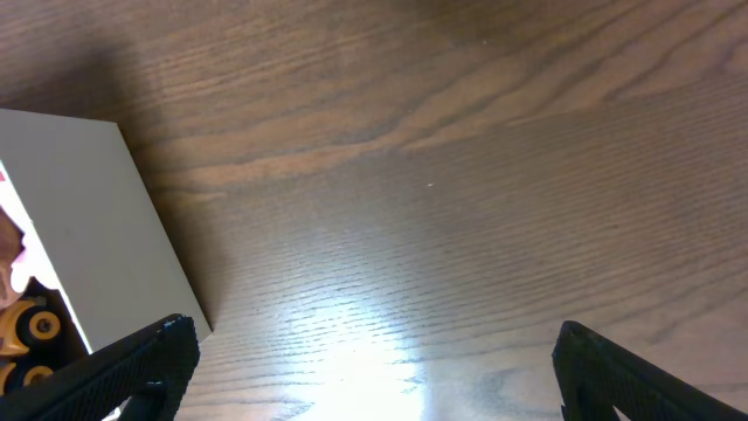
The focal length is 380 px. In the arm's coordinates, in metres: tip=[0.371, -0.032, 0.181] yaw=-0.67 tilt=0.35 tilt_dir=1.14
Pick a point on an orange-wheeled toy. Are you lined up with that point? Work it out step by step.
Orange-wheeled toy: at (28, 328)
Going straight down, the gripper lands at: (394, 232)
Gap right in the image: about -0.271 m
Gap up in the image: about -0.072 m
Image right, in the arm's axes = (cos(yaw), sin(yaw)) = (cos(-0.67), sin(-0.67)) = (0.784, -0.621)
Image up, in the arm's axes = (-sin(yaw), cos(yaw)) = (0.621, 0.784)
Move = gap right * image right + gap up * image up = -0.271 * (0.784, -0.621) + (-0.072) * (0.621, 0.784) = (-0.257, 0.112) m
Target = tip + move = (0.371, -0.032) + (-0.257, 0.112) = (0.114, 0.080) m
Length of the move = sqrt((-0.257)^2 + 0.112^2) = 0.280 m
Lined up (within 0.02 m)? 0.280 >= 0.02, so no
